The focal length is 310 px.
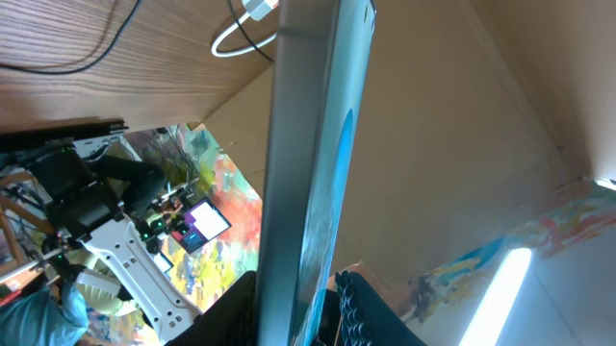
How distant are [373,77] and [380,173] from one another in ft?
0.89

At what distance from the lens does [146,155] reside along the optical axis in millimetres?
2431

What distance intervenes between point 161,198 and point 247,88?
150.2 cm

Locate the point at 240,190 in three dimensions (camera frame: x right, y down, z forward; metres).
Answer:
(-0.562, 0.139, 2.568)

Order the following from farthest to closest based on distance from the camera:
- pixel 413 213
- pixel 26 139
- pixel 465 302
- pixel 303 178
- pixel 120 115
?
pixel 465 302
pixel 413 213
pixel 120 115
pixel 26 139
pixel 303 178

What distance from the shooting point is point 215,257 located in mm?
2753

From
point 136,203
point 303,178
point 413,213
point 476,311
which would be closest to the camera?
point 303,178

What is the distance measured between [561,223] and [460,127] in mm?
2024

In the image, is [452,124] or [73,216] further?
[452,124]

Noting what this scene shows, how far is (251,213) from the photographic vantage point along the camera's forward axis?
2.61m

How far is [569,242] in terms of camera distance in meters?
2.17

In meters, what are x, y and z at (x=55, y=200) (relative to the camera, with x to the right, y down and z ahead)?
(-0.365, 0.038, 0.445)

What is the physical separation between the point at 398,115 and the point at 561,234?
2141 millimetres

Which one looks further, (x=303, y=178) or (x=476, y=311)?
(x=476, y=311)

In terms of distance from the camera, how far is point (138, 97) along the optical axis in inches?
21.02

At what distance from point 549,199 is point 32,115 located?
110.0cm

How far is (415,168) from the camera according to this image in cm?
88.8

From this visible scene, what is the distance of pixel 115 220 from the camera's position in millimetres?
444

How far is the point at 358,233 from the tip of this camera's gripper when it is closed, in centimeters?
91.0

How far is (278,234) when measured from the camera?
0.218ft

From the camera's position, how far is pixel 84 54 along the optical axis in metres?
0.35

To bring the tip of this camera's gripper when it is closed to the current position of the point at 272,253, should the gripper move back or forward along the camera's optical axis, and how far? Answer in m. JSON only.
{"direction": "back", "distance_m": 0.027}

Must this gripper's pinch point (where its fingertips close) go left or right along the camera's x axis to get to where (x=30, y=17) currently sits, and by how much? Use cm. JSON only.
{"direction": "left", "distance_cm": 24.0}

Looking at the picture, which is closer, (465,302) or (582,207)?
(582,207)

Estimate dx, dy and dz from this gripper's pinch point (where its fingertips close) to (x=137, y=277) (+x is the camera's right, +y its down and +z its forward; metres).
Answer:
(-0.240, 0.112, 0.339)

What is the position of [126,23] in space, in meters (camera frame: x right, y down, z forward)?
(-0.203, -0.168, 0.344)

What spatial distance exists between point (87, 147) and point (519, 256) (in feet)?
7.91
